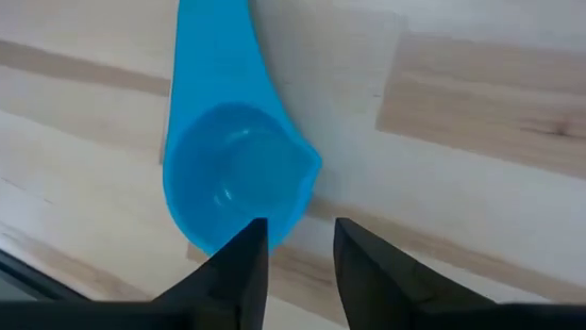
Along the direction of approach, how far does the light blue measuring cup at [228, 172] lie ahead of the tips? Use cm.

To be level with the light blue measuring cup at [228, 172], the gripper must still advance 4.7 cm.

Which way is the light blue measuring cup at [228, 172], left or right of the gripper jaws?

Relative to my fingers, the light blue measuring cup at [228, 172] is on my left.

